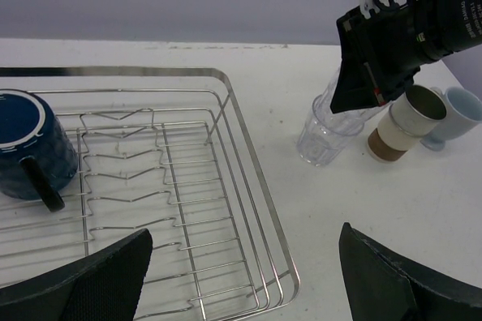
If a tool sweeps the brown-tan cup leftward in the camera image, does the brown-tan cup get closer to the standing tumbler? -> yes
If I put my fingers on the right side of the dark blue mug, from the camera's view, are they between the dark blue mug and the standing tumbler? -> yes
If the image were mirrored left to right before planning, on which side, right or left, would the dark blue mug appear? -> right
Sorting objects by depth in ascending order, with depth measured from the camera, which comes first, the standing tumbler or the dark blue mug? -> the dark blue mug
